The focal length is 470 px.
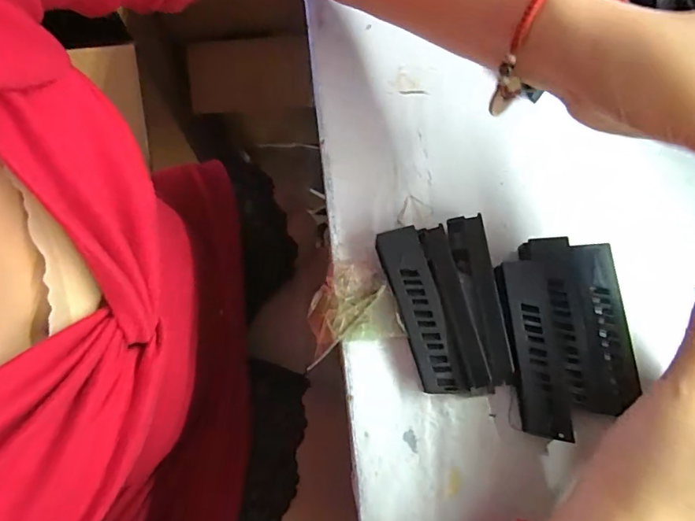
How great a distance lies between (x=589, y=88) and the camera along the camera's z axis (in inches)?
7.95

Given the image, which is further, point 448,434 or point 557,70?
point 448,434

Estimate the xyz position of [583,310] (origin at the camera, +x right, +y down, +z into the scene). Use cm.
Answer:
(13.1, 2.8, 26.3)

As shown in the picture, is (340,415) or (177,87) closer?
(340,415)

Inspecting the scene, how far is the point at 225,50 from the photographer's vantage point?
816 millimetres

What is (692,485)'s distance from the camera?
183mm

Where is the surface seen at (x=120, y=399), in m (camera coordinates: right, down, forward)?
(-0.126, 0.077, 0.262)

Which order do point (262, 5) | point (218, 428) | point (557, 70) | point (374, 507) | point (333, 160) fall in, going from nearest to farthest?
point (557, 70), point (374, 507), point (333, 160), point (218, 428), point (262, 5)

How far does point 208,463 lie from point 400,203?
0.960ft

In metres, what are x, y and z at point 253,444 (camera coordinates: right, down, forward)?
(-0.087, 0.169, 0.435)

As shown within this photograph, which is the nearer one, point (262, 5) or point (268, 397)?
point (268, 397)

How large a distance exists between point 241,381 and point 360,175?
26.7cm

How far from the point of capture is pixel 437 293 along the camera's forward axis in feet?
0.874

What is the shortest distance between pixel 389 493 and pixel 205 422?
9.89 inches

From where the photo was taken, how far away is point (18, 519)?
20.2 centimetres

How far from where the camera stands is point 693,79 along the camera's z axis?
0.173m

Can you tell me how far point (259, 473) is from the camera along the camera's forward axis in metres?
0.421

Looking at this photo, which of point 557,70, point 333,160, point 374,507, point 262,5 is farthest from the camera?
point 262,5

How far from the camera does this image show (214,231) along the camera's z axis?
1.685 ft

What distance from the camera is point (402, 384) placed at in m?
0.268

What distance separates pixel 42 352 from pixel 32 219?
0.062 metres

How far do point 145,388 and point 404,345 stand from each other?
0.148 m

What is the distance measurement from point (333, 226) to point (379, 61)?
131 mm
